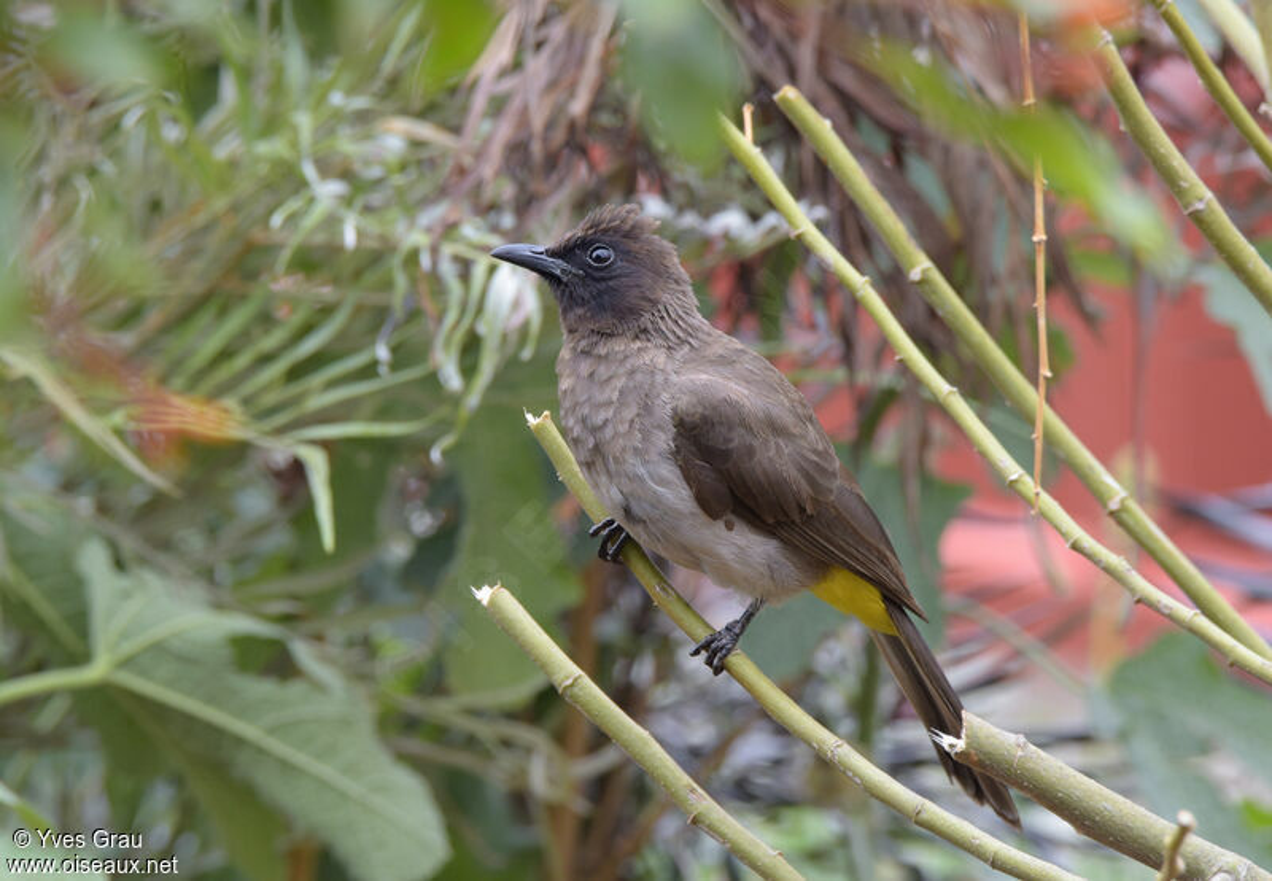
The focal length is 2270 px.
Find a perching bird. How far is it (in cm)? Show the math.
Position in the image: (721, 458)
Endpoints: (549, 248), (1016, 821)
Apparent size = sqrt((1016 - 549)^2 + (821 - 248)^2) = 739 px
Physical size ≈ 19.5 cm
Distance from the camera = focal length * physical size / apparent size = 2270 * 19.5 / 739 = 59.9 cm
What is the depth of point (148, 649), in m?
0.628
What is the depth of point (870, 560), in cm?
59.5
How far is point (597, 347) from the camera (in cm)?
61.3
